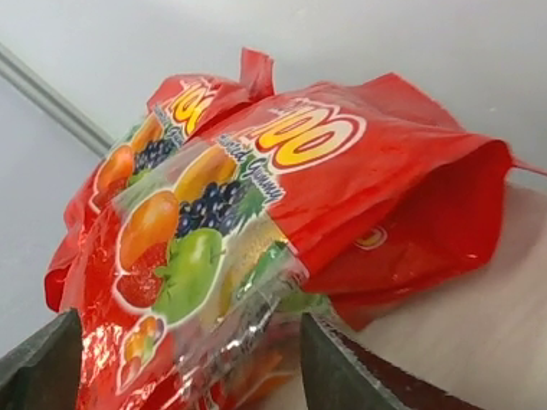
Q1. the depth at pixel (399, 305)? (in cm)
A1. About 19.9 centimetres.

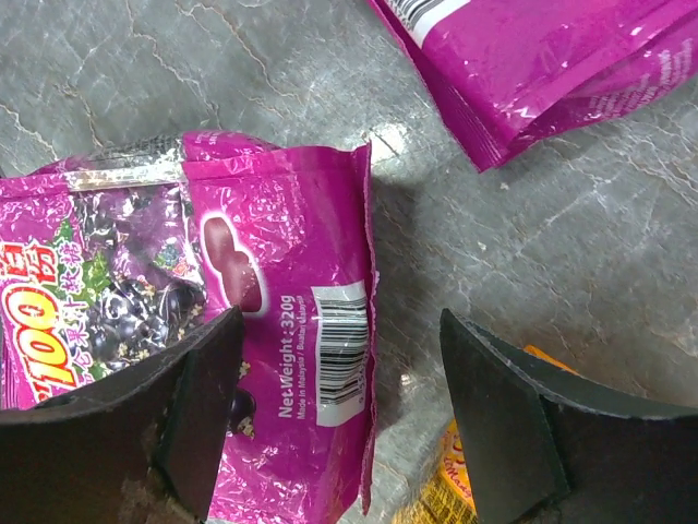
Q2. the depth at pixel (299, 359)? (in cm)
A2. About 13.8 centimetres.

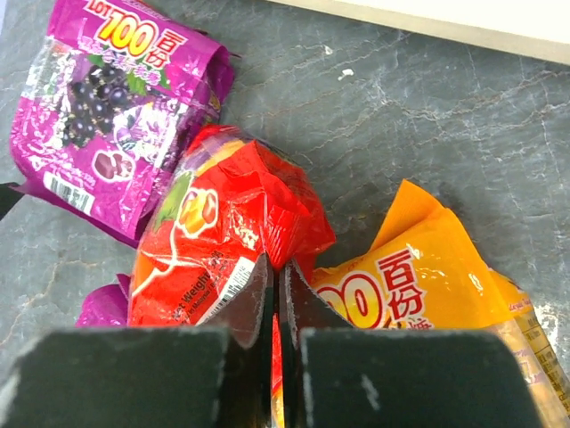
Q3. the depth at pixel (452, 42)? (in cm)
A3. About 20.8 centimetres.

